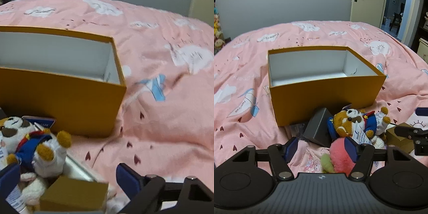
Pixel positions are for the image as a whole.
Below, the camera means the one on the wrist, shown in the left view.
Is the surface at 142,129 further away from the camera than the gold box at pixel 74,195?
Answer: yep
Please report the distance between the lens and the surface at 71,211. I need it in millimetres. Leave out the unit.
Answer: 141
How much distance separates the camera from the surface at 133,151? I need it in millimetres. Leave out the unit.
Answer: 271
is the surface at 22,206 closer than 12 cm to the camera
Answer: nope
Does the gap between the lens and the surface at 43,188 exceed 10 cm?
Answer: yep
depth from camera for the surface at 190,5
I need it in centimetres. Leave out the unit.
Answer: 186.7
